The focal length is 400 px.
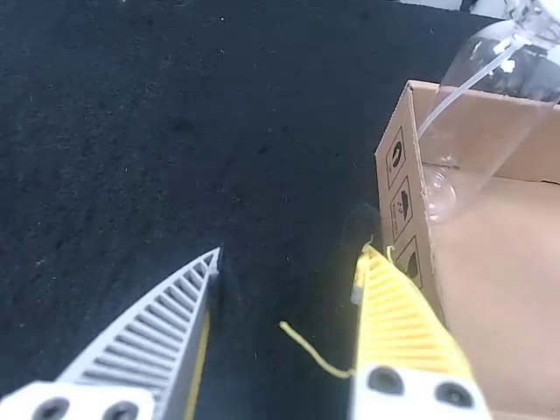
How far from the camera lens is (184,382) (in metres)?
0.089

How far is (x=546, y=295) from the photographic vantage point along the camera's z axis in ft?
0.627

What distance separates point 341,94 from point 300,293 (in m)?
0.143

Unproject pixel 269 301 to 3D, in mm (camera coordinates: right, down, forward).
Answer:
(0, 43, 176)

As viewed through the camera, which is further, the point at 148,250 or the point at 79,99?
the point at 79,99

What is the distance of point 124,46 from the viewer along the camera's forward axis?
0.878 feet

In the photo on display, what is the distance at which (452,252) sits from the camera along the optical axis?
7.87 inches

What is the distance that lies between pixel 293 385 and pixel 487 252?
119 millimetres

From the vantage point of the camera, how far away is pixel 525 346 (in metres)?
0.175

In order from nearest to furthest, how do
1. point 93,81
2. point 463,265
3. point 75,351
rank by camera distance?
point 75,351
point 463,265
point 93,81

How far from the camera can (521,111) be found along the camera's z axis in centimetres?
16.4

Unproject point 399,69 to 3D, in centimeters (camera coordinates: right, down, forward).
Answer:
(9.2, -9.5, 28.4)

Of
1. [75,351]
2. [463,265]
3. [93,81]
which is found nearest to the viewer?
[75,351]

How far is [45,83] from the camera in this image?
0.241m

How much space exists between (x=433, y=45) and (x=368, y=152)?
134mm

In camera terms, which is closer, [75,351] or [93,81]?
[75,351]

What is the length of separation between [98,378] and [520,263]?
0.653ft

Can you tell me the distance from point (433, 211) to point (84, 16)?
0.267 metres

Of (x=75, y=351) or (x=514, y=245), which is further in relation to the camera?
(x=514, y=245)

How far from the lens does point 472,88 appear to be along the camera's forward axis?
16.7 cm

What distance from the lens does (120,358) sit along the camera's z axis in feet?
0.277

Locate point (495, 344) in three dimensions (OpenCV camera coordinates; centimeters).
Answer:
(9.8, 6.1, 17.4)

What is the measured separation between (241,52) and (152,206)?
5.41 inches
